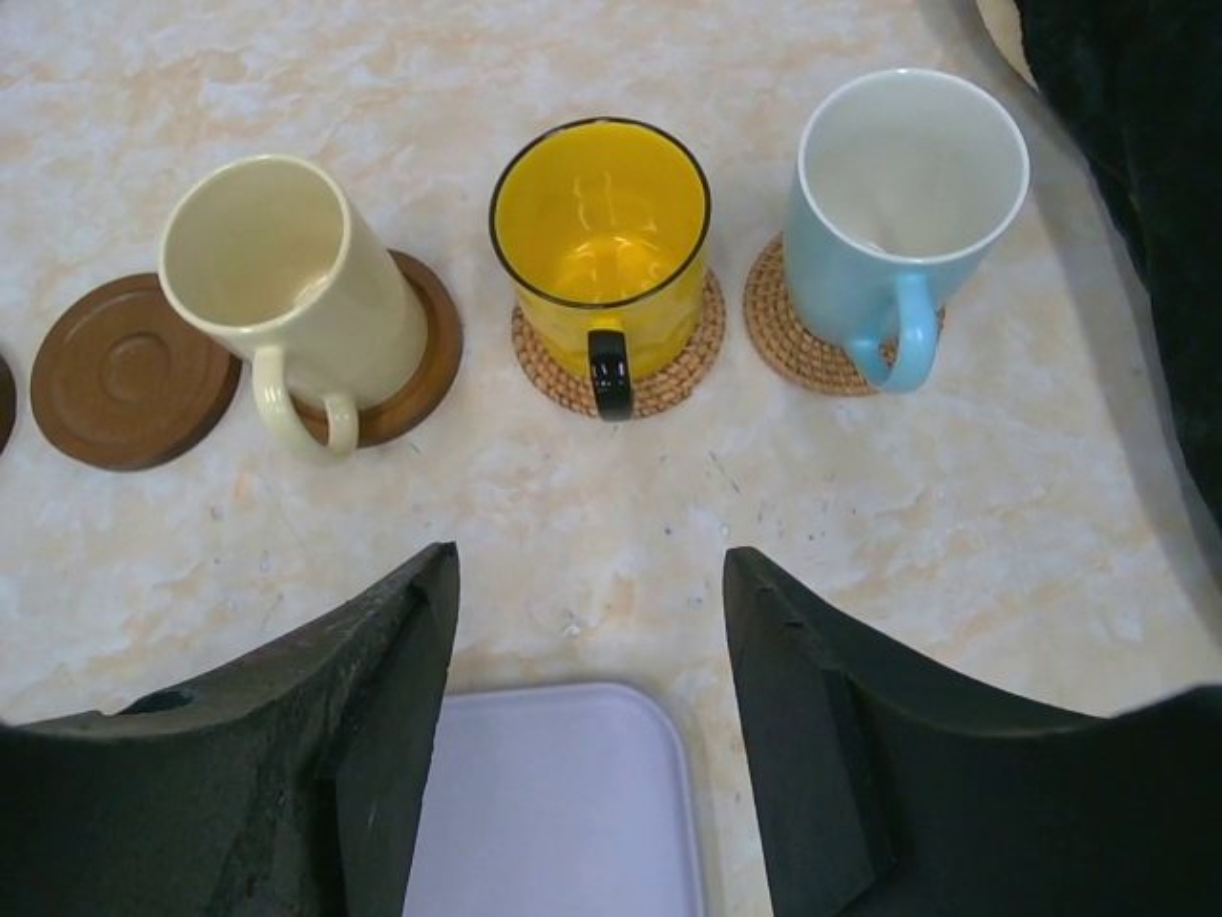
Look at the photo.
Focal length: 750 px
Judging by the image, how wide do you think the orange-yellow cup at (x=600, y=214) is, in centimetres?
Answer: 9.0 cm
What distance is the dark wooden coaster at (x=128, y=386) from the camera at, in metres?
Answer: 0.389 m
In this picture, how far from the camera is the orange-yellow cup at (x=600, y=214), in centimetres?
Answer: 35.5 cm
